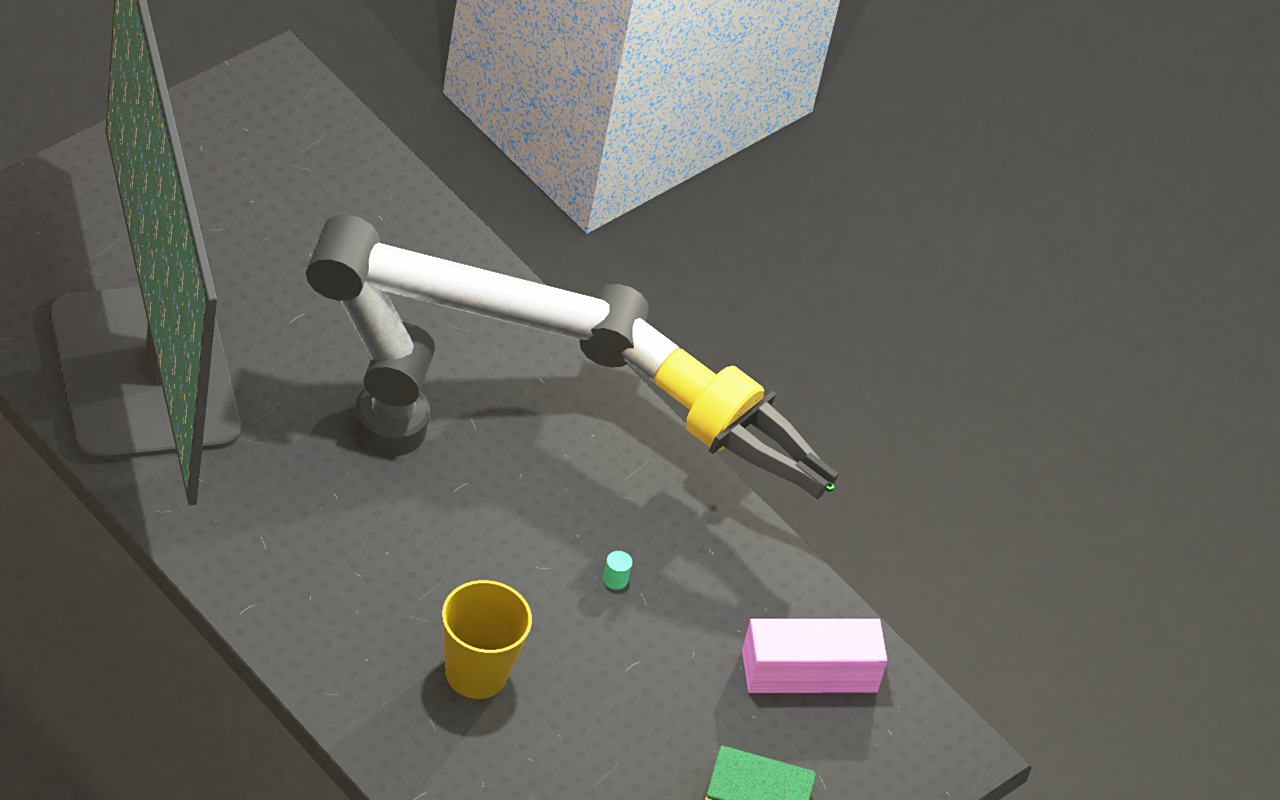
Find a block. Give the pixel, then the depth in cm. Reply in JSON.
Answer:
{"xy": [814, 655], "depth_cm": 422.6}

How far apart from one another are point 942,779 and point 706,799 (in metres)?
0.252

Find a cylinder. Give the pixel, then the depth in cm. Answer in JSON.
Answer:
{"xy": [617, 570], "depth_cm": 429.0}

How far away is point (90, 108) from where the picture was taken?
17.998 feet

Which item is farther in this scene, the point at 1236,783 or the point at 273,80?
the point at 1236,783

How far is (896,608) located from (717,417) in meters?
0.901

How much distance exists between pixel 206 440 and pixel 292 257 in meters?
0.279

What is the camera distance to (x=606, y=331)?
4.348m

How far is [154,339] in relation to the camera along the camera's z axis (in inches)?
168.90

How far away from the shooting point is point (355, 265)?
419.4 cm

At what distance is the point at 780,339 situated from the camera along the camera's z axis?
212.60 inches

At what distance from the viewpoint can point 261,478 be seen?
14.242ft

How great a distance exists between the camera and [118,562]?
502.9 centimetres

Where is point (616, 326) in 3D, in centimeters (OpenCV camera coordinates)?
(-2.4, -7.5, 434.8)

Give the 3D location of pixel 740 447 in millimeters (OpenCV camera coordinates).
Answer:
(102, 48, 4316)

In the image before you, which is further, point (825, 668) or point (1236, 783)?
point (1236, 783)

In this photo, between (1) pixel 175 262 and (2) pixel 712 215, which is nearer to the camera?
(1) pixel 175 262

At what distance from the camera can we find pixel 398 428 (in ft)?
14.314

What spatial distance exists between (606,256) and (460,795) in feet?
4.737
